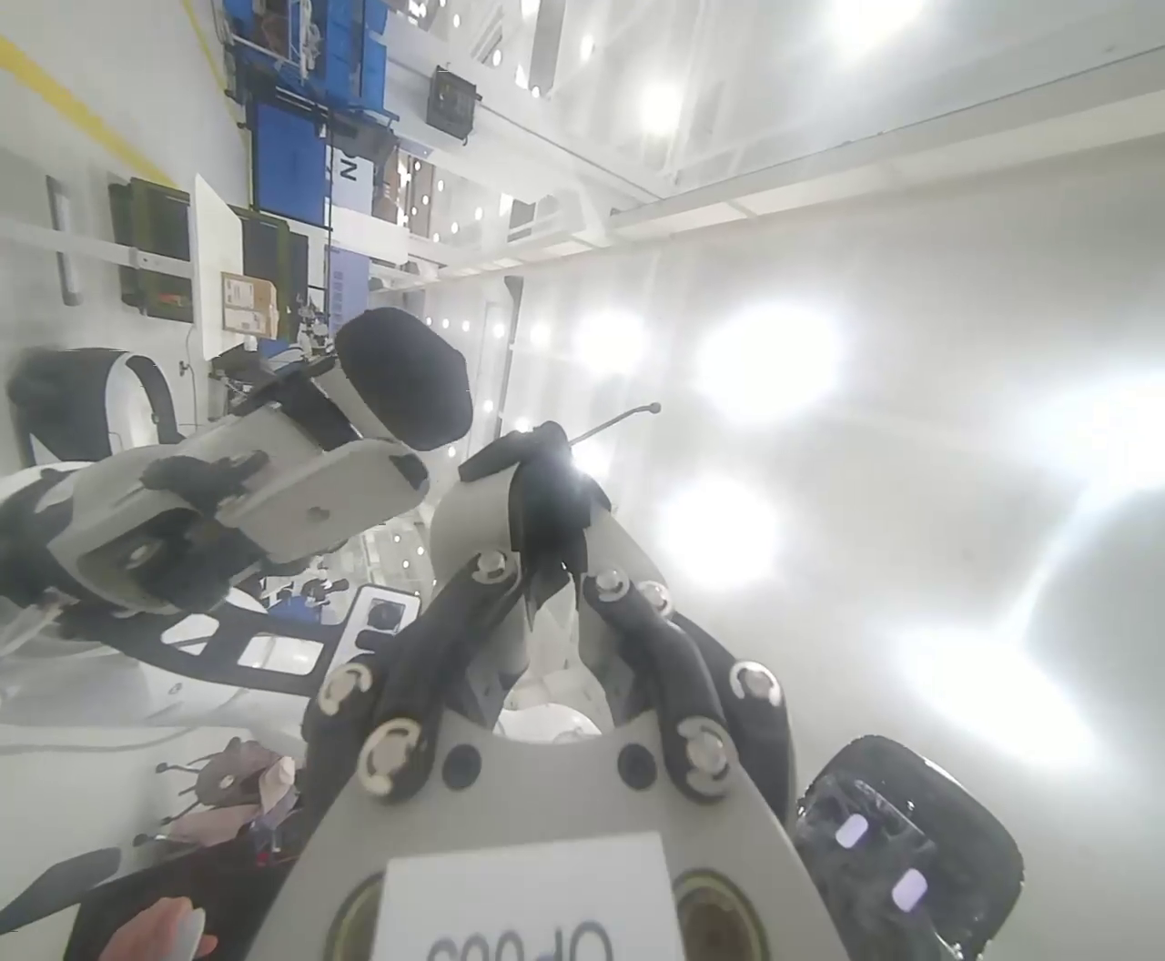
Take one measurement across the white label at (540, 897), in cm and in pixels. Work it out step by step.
Real size: about 3.6 cm
Edge pixels: (382, 897), (673, 897)
Apparent size = 673 - 382 = 291 px
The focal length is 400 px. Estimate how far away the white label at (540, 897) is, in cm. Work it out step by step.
Depth = focal length * real size / apparent size = 400 * 3.6 / 291 = 4.9 cm
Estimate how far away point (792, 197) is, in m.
4.560
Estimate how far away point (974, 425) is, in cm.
364.2
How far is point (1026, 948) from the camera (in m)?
2.962
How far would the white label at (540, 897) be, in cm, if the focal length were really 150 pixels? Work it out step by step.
Depth = focal length * real size / apparent size = 150 * 3.6 / 291 = 1.9 cm
